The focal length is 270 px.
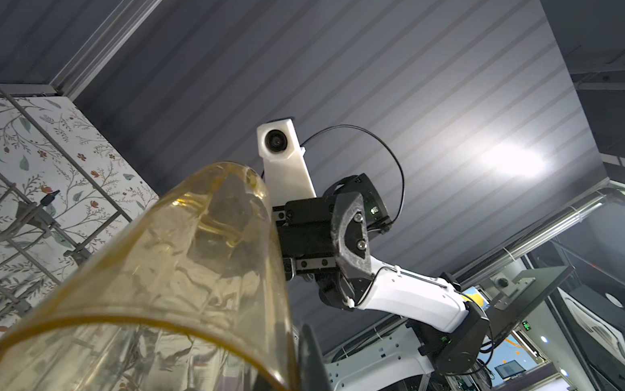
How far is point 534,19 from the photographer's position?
0.615 m

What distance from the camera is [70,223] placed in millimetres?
406

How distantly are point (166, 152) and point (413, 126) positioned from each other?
0.615 m

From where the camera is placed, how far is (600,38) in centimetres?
248.5

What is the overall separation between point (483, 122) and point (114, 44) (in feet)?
2.863

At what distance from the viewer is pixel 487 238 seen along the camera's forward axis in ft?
2.600

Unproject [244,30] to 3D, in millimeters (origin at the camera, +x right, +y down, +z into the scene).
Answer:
(-153, -343, 576)

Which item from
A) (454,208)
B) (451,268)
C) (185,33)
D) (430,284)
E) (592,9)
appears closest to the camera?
(430,284)

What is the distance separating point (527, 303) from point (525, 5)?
0.611 metres

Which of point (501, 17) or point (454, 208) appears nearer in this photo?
point (501, 17)

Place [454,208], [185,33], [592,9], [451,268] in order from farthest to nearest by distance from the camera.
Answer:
1. [592,9]
2. [451,268]
3. [454,208]
4. [185,33]

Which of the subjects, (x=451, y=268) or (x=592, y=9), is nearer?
(x=451, y=268)

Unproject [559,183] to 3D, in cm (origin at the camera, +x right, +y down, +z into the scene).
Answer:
(63.0, -3.1, 75.3)

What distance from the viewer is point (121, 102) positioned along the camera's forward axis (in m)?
0.602

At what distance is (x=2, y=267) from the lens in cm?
30.4

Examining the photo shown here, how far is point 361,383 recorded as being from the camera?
1.532 ft

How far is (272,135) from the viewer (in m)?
0.244

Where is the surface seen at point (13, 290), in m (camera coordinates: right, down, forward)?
(-0.367, 0.109, 0.303)

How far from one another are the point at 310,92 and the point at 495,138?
18.38 inches

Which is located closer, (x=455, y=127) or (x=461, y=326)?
(x=461, y=326)

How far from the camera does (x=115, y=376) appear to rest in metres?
0.096

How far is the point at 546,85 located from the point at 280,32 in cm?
62.2

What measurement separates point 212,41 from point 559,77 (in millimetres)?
794
